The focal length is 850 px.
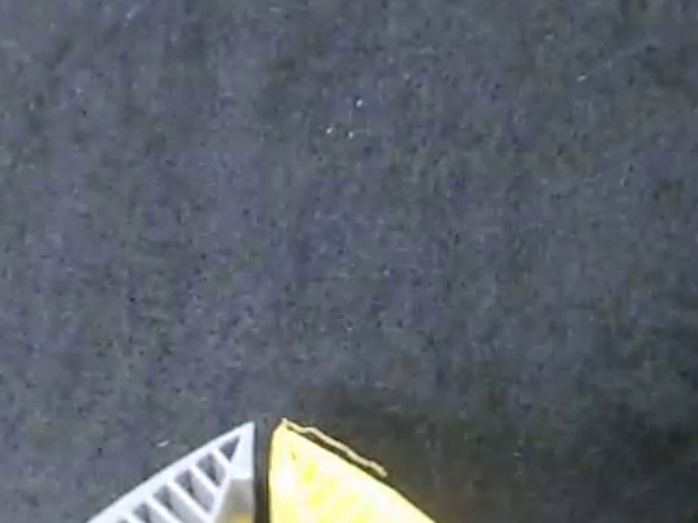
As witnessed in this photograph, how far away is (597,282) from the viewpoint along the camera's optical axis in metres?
0.14

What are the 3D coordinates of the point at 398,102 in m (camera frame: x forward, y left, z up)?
(0.142, -0.008, 0.026)

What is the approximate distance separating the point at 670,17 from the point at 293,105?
61 millimetres

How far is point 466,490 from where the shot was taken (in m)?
0.13

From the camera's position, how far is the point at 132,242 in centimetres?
14.2

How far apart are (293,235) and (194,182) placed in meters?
0.02

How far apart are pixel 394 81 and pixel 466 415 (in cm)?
5.5

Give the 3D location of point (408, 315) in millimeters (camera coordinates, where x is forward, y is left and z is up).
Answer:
(137, -9, -9)

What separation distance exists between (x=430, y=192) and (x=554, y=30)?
0.107 feet

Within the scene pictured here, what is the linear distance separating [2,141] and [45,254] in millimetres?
22

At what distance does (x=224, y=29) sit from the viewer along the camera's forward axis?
0.482 feet

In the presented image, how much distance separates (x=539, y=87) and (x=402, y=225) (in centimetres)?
3.1

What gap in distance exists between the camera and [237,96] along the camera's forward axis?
145 mm

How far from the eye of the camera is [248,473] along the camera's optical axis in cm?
11.4

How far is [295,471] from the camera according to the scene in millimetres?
115

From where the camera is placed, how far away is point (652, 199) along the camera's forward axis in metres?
0.14

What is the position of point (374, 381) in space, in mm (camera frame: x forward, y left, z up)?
(136, -4, -19)

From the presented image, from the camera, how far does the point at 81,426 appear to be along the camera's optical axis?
0.14 m
